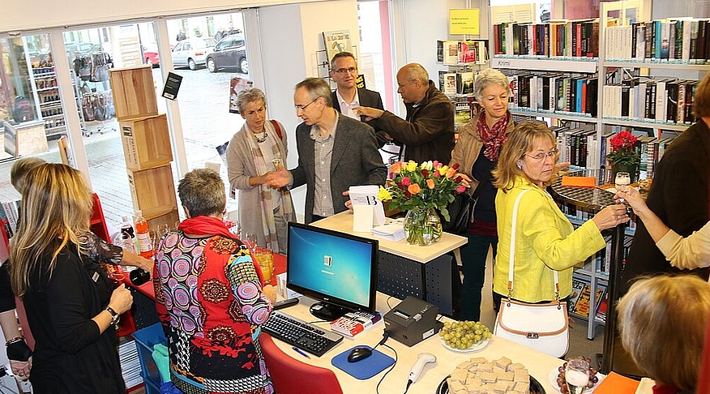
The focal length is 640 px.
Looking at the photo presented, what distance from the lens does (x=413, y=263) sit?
3138mm

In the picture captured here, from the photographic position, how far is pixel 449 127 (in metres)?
4.51

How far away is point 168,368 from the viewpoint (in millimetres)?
3070

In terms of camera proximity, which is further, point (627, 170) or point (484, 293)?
point (484, 293)

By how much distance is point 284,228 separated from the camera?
15.7 feet

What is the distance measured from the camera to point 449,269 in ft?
9.85

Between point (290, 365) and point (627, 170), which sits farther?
point (627, 170)

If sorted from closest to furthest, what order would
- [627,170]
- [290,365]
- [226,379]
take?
1. [290,365]
2. [226,379]
3. [627,170]

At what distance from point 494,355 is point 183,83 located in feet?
12.5

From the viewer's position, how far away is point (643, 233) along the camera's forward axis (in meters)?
2.83

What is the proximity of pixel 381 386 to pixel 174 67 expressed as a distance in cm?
363

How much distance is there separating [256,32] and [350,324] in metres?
3.70

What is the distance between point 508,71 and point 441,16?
1.61 m

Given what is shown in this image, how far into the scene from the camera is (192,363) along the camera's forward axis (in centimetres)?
263

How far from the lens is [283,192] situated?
475 cm

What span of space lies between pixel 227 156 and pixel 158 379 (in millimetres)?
1626

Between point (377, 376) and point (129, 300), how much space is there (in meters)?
1.11

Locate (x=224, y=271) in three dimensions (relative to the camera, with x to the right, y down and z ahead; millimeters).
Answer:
(-494, 282, 2439)

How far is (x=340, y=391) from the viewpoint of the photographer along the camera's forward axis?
210 centimetres

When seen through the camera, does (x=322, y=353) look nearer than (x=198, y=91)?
Yes

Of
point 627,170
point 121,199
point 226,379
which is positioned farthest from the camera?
point 121,199

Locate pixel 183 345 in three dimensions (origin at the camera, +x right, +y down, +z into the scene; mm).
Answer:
(-709, 615, 2653)

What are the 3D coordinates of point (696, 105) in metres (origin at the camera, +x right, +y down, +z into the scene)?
(1.13, -0.30, 2.14)
